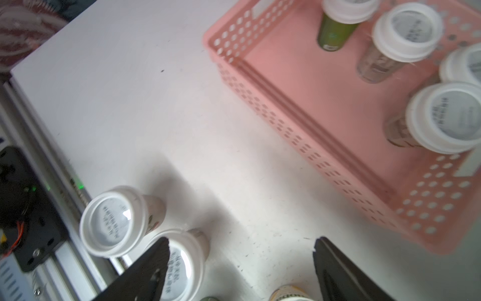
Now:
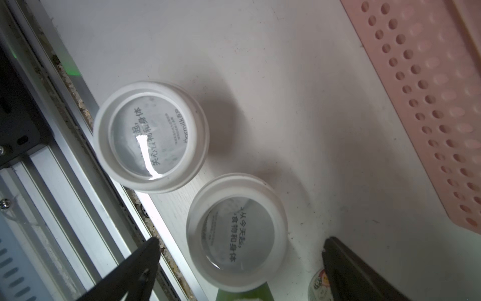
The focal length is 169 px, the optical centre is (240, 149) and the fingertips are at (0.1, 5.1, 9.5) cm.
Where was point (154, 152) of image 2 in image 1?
[116, 230]
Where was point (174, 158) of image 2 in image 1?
[126, 230]
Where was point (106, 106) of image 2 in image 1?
[87, 209]
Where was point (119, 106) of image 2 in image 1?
[94, 208]
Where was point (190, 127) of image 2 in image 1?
[130, 210]
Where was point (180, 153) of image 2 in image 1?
[129, 226]
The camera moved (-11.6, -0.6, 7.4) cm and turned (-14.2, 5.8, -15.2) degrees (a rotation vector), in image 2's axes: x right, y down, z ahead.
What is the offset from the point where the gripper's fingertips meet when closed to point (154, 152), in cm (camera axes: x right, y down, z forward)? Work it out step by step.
Same point in image 1: (116, 230)
Lens distortion: small
Corrected for the turn = (116, 230) rotated by (14.2, -5.8, 15.2) degrees = (84, 151)
Disparity in x = 84 - 154 = -70 px
Pixels from centre = 84 - 240 = -156 px
Depth = (focal length * move right - pixels from centre * move ahead) / disparity = (169 * (-11.6) - (-156) * 7.4) / (-70) = (-1960.4 - (-1154.4)) / (-70) = -806 / (-70) = 11.5 cm
Right of the camera = (x - centre x) * depth / focal length = (154 - 240) * 11.5 / 169 = -5.9 cm
Down from the camera = (y - centre y) * depth / focal length = (152 - 149) * 11.5 / 169 = 0.2 cm
From the fingertips = (right, down, depth) - fingertips = (-5.9, 0.2, 11.5) - (0.1, 5.1, 9.5) = (-6.0, -4.9, 2.0) cm
Would closing now pinch that exact spot? no
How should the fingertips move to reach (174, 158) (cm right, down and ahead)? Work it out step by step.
Same point in image 1: (126, 230)
Lens distortion: small
Corrected for the turn = (126, 230) rotated by (14.2, -5.8, 15.2) degrees = (95, 154)
Disparity in x = 95 - 174 = -79 px
Pixels from centre = 95 - 240 = -145 px
Depth = (focal length * move right - pixels from centre * move ahead) / disparity = (169 * (-11.6) - (-145) * 7.4) / (-79) = (-1960.4 - (-1073)) / (-79) = -887.4 / (-79) = 11.2 cm
Right of the camera = (x - centre x) * depth / focal length = (174 - 240) * 11.2 / 169 = -4.4 cm
Down from the camera = (y - centre y) * depth / focal length = (158 - 149) * 11.2 / 169 = 0.6 cm
From the fingertips = (right, down, depth) - fingertips = (-4.4, 0.6, 11.2) - (0.1, 5.1, 9.5) = (-4.5, -4.5, 1.7) cm
Would closing now pinch that exact spot? no
